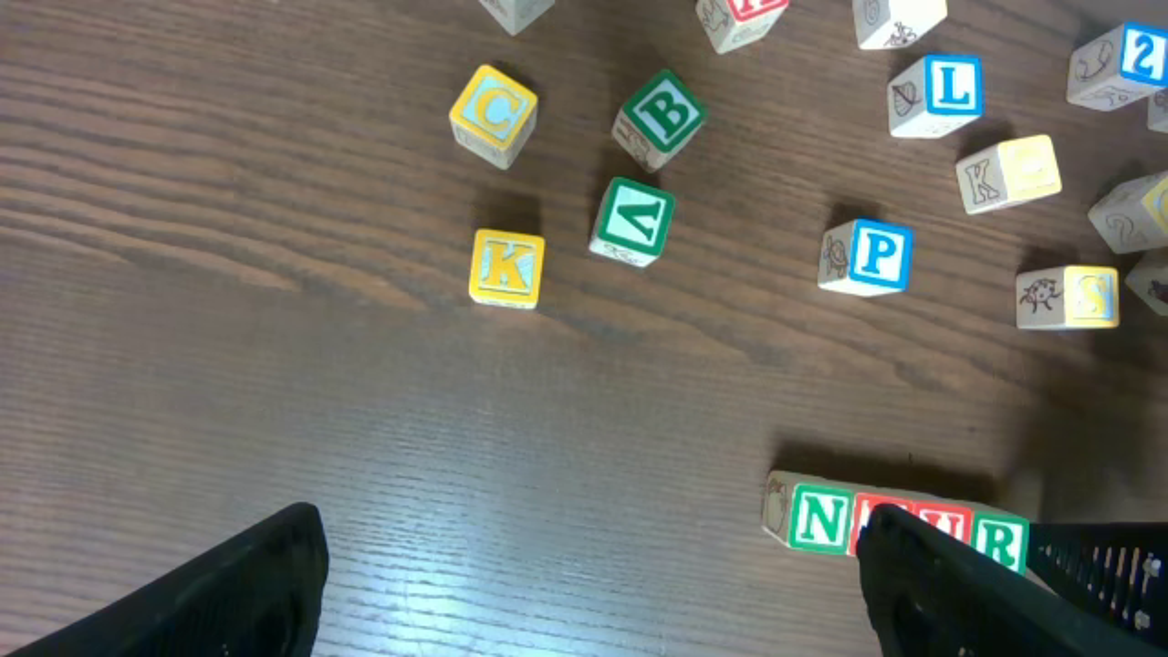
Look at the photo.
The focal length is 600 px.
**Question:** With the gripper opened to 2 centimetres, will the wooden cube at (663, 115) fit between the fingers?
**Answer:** no

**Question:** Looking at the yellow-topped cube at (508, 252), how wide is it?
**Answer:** ~3 centimetres

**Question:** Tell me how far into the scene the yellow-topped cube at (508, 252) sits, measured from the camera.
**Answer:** ~26 centimetres

